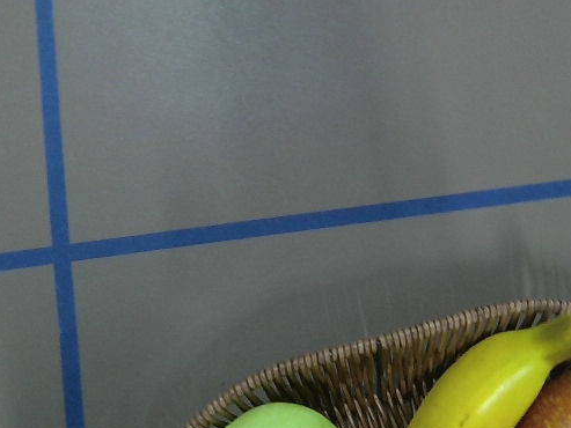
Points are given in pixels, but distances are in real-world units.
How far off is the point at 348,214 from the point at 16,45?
0.711 ft

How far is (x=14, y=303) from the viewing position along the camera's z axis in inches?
11.74

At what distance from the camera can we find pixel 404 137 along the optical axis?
0.312 metres

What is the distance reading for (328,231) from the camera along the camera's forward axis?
0.304m

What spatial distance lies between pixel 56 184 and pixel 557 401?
0.933 ft

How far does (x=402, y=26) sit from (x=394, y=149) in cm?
7.5

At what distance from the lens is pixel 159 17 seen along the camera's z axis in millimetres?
320

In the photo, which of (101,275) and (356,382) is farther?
(101,275)

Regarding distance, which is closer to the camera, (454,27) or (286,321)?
(286,321)

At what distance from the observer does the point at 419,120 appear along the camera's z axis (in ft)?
1.026

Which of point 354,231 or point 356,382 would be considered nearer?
point 356,382

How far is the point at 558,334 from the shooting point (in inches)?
9.48

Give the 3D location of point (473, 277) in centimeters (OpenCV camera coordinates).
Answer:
(10.6, 3.6, 30.1)

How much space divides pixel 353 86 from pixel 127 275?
170 mm

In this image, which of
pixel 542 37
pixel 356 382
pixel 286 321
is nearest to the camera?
pixel 356 382

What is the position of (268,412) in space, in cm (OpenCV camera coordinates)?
(-0.8, 8.9, 23.7)

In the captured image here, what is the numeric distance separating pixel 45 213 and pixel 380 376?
0.675ft

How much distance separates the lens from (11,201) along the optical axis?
0.306 metres

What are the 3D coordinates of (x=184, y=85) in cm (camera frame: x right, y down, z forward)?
(-5.9, -7.5, 31.5)

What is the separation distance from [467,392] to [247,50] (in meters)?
0.221

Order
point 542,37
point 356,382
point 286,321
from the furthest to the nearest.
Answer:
point 542,37, point 286,321, point 356,382

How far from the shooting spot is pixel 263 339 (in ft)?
0.970

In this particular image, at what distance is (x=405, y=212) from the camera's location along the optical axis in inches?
12.03
